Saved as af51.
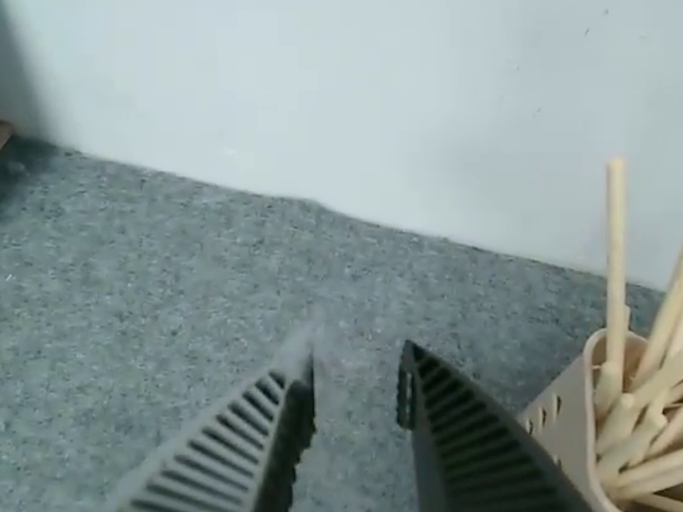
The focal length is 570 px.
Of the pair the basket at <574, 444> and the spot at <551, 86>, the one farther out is the spot at <551, 86>.
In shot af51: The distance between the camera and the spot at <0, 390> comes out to 14 in.
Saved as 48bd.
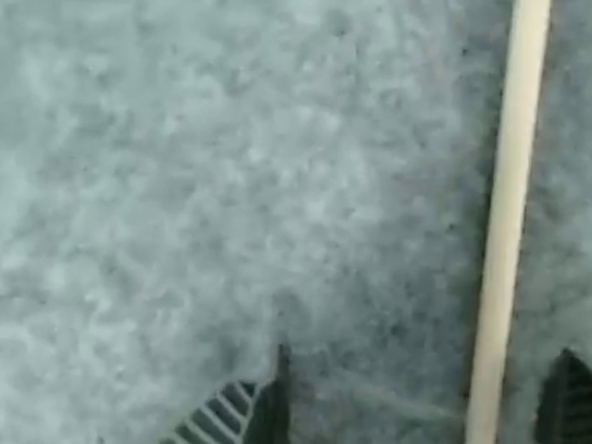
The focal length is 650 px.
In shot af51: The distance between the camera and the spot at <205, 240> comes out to 17 in.
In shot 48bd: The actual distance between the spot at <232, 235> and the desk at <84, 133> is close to 1 in.
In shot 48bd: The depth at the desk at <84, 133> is 4 in.
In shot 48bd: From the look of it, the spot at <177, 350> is 4 in from the camera.
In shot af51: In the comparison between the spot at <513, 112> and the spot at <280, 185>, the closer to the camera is the spot at <513, 112>.
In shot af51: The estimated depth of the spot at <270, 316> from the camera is 15 in.
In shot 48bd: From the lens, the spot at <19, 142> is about 4 in away.
